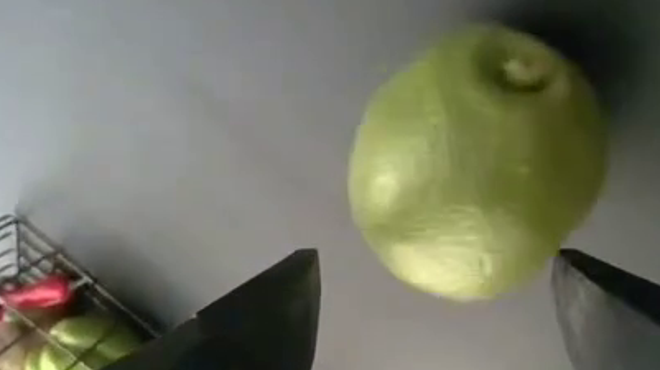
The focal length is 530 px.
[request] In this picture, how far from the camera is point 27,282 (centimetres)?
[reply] 38.3 cm.
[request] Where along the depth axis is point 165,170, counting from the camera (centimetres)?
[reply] 21.2 cm.
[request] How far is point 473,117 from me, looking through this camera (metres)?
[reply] 0.085 m.
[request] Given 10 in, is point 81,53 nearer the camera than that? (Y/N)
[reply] Y.
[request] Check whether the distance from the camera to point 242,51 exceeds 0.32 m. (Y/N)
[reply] N.
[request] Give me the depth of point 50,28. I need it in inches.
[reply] 7.6 in.
